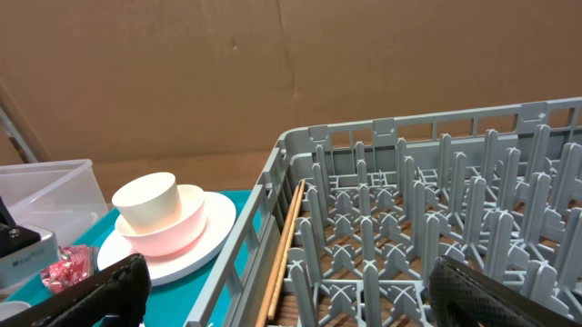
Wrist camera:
Query: What's the sideways correction so the jaws line up with the red wrapper?
Result: 0.281m to the left.
Query: Is the pale pink dish at [158, 243] sitting left or right of the fingertips?
Result: Left.
Query: How far forward of the tool tip is the red wrapper, along the tool axis?
Result: About 0.202m.
